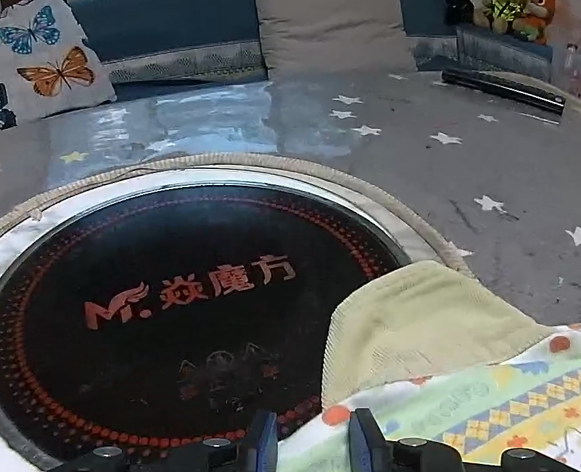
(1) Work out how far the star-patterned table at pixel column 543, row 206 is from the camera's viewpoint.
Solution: approximately 0.327 m
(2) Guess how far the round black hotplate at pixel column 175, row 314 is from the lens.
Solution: approximately 0.233 m
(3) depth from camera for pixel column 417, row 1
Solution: approximately 1.928 m
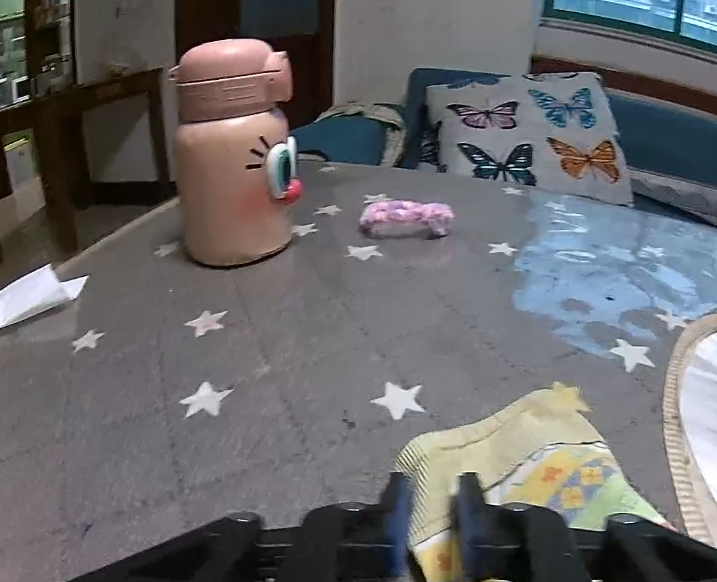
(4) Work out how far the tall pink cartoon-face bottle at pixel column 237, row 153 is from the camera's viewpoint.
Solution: approximately 0.299 m
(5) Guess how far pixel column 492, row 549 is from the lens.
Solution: approximately 0.087 m
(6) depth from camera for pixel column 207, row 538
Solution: approximately 0.084 m
